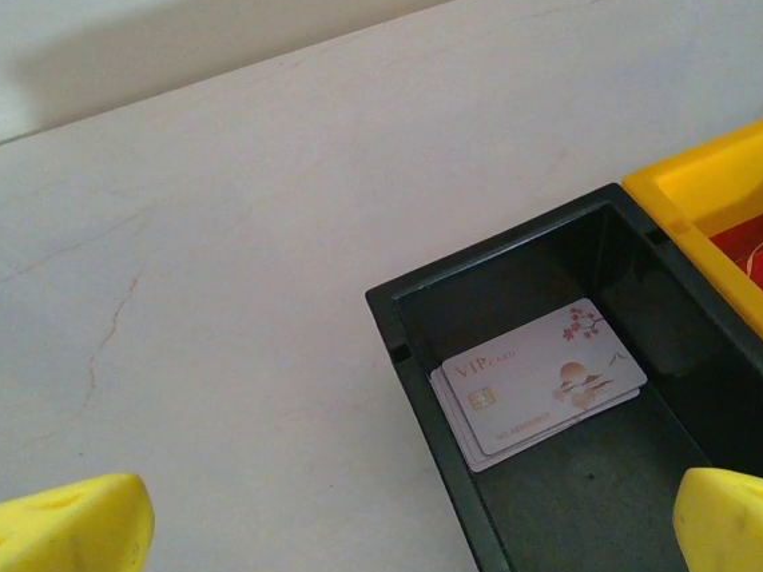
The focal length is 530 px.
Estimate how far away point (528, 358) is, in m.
0.263
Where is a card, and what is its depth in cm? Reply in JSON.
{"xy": [531, 380], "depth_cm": 25.7}
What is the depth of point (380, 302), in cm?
21.7
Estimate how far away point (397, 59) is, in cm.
44.3
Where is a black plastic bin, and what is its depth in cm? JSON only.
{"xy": [567, 524], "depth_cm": 22.7}
